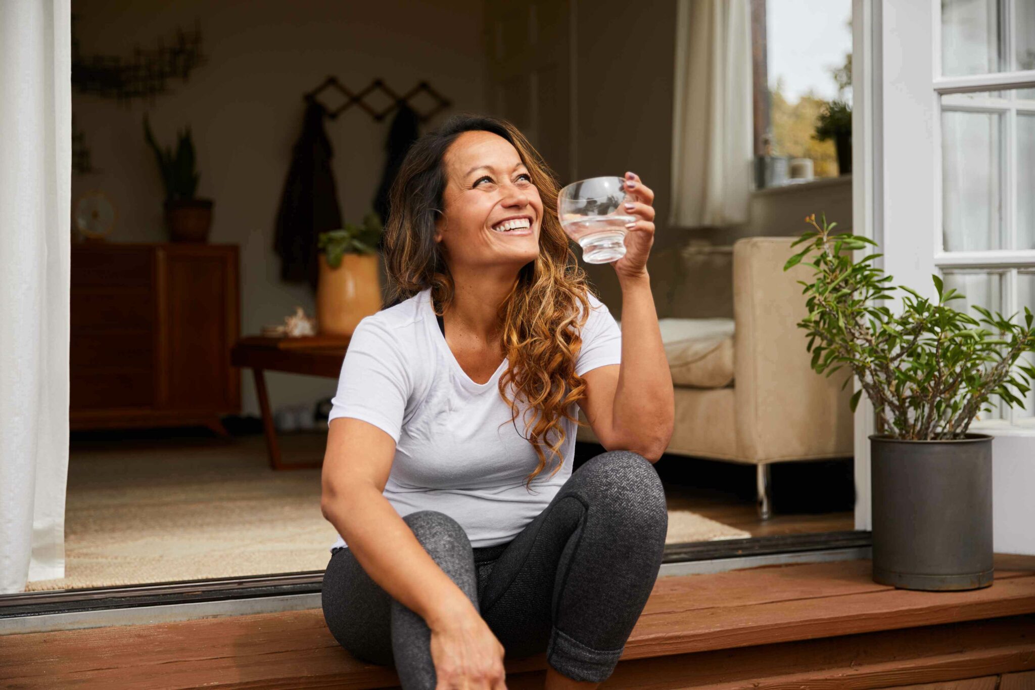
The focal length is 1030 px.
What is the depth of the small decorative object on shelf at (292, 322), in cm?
390.0
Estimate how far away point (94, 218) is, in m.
5.32
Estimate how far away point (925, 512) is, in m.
2.05
